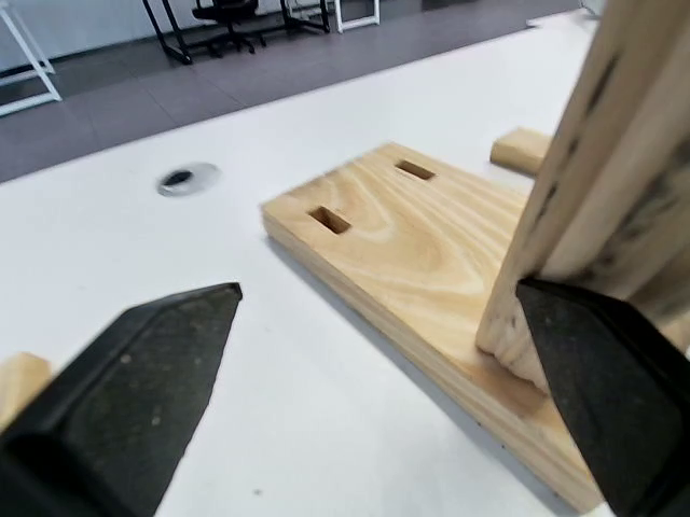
Point (281, 364) and point (292, 101) differ in depth, and the closer of them is point (281, 364).
The Euclidean distance from point (292, 101) to point (497, 326) measures four hundred twenty-two millimetres.
Measured from the camera, the closer of point (436, 365) and point (312, 306) is point (436, 365).
Going straight from point (372, 252) to point (312, 306) covers fifty-two millimetres.
Point (281, 364) lies at a distance from point (166, 168) of about two hundred sixty-eight millimetres.
Measured from the camera, the closer of point (497, 326) and point (372, 252) is point (497, 326).
The distance from the camera to point (166, 168) is three hundred thirty-six millimetres.
